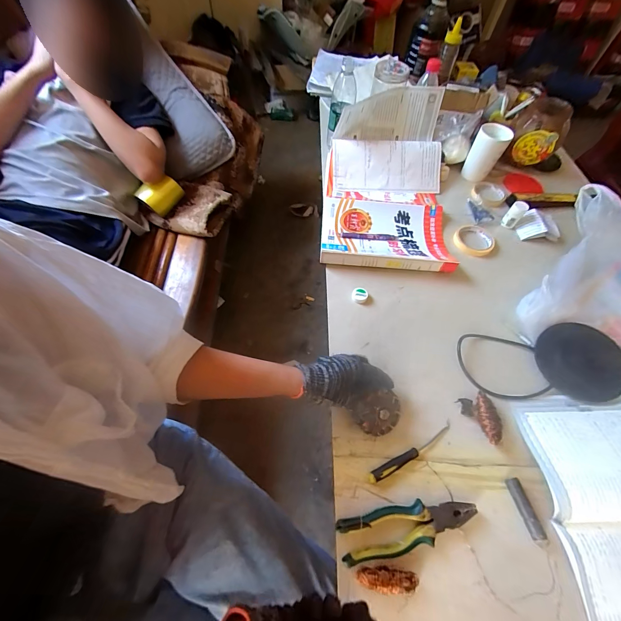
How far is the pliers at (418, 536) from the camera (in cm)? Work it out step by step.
Opposite edges: (340, 532), (463, 502)
Real size across the line of sight ≈ 17.4 cm
Size in the image = √((463 − 340)² + (532 − 502)²) = 127 px
Focal length ≈ 300 px
Distance = focal length × real size ÷ size in the image = 300 × 17.4 ÷ 127 = 41.1 cm
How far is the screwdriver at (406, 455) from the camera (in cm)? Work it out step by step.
Opposite edges: (369, 479), (449, 428)
Real size across the line of sight ≈ 14.7 cm
Size in the image = √((449 − 369)² + (479 − 428)²) = 95 px
Distance = focal length × real size ÷ size in the image = 300 × 14.7 ÷ 95 = 46.4 cm
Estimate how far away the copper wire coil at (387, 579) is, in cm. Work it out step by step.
Opposite edges: (355, 574), (418, 585)
Real size across the line of sight ≈ 8.1 cm
Size in the image = √((418 − 355)² + (585 − 574)²) = 64 px
Distance = focal length × real size ÷ size in the image = 300 × 8.1 ÷ 64 = 38.0 cm
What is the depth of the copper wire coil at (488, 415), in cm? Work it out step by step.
Opposite edges: (477, 393), (499, 444)
Real size across the line of sight ≈ 9.0 cm
Size in the image = √((499 − 477)² + (444 − 393)²) = 56 px
Distance = focal length × real size ÷ size in the image = 300 × 9.0 ÷ 56 = 48.2 cm
